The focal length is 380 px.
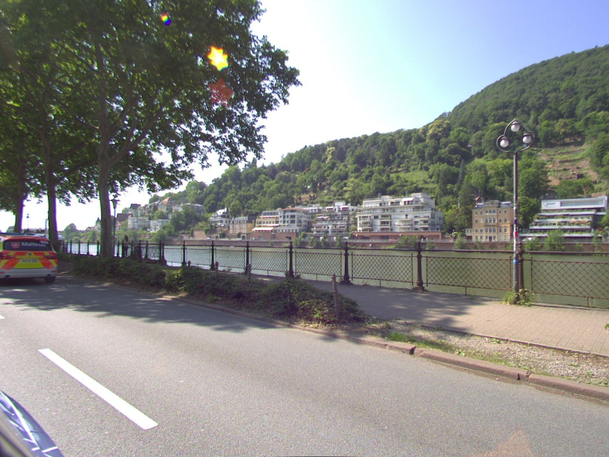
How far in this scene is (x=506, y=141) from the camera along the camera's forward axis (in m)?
8.22

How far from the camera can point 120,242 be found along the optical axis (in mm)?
29416

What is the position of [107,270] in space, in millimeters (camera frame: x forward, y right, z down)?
(14107, -7136, 1499)

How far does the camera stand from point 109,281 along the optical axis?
45.3ft

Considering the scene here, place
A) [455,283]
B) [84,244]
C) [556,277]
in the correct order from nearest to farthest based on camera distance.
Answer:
[556,277] < [455,283] < [84,244]

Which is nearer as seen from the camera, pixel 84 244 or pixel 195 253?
pixel 195 253

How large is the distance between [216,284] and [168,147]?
20.1 m

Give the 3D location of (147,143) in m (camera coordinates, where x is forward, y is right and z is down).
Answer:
(28.42, -11.52, -6.05)

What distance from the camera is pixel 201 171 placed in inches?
998

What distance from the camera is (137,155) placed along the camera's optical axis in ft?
94.5

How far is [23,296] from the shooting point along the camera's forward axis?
10.2 m

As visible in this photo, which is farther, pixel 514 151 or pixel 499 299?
pixel 499 299

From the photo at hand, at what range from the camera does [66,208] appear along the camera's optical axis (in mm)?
52313

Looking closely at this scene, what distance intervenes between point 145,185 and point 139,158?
5427 mm

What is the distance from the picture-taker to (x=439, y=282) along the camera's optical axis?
9.64 m

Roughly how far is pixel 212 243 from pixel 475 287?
1145 centimetres

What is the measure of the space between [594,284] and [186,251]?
1601 cm

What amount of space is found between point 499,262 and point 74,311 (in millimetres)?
9394

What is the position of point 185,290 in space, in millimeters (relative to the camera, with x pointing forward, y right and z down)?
(10504, -3240, 1628)

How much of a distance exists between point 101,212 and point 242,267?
965 centimetres

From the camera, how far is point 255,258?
14.9 m

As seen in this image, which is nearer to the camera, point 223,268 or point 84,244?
point 223,268

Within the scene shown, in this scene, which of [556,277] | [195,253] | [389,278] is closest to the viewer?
[556,277]
